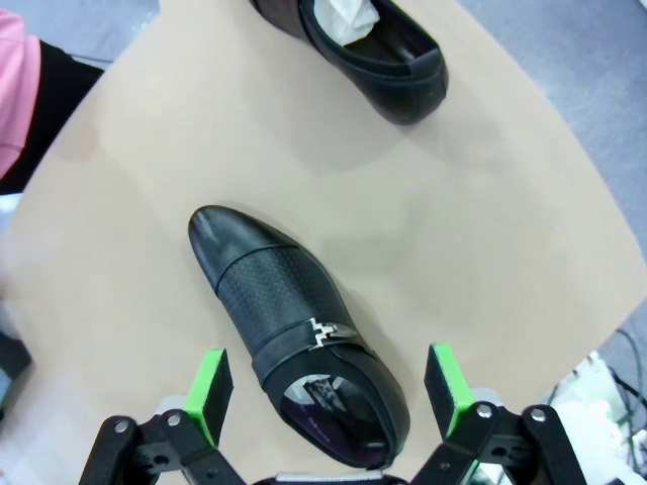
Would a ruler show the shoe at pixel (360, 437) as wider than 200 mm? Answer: No
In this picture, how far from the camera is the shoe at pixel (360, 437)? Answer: Close to 29.1 cm.
